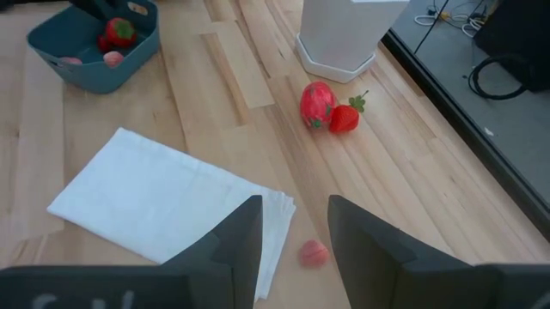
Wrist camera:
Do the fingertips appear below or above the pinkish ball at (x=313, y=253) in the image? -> Above.
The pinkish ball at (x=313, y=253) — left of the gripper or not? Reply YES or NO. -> NO.
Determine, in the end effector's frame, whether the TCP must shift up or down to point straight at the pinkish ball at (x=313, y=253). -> Down.
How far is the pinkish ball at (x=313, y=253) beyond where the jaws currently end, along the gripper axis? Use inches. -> 5.2 inches.
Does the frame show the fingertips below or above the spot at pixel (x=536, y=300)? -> Above.
